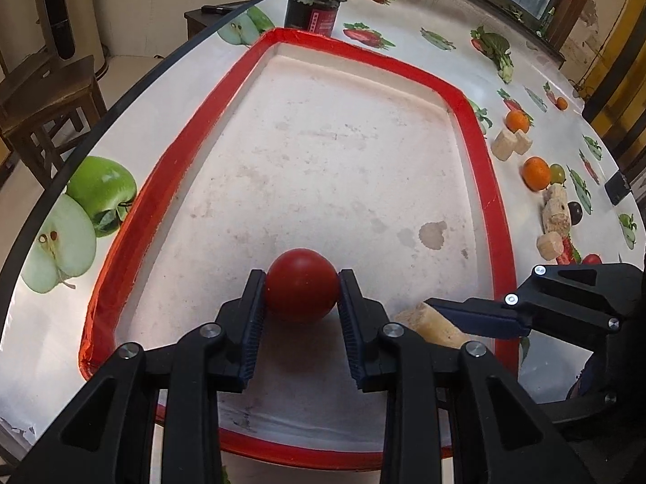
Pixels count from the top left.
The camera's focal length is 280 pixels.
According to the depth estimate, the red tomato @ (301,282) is 10.3 cm from the camera.
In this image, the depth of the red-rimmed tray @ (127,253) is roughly 10.6 cm.
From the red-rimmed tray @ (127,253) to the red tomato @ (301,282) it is 7.8 cm.
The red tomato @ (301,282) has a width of 3.0 cm.
